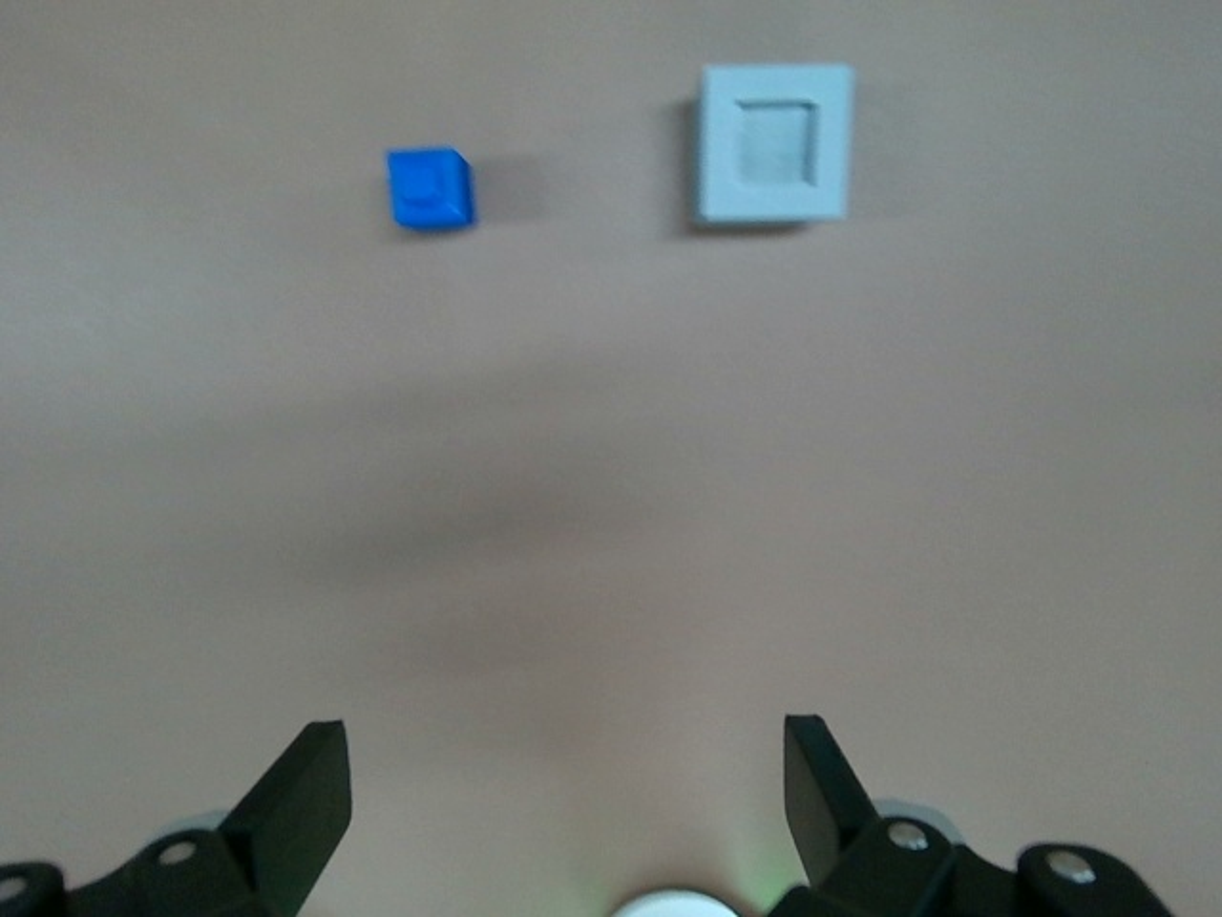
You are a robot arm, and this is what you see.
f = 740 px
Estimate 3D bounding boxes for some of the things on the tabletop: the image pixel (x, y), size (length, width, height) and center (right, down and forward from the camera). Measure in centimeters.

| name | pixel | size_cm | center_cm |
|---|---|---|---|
| blue cube | [432, 188] | [4.8, 4.6, 7.6] | [-11.7, -18.1, 50.3] |

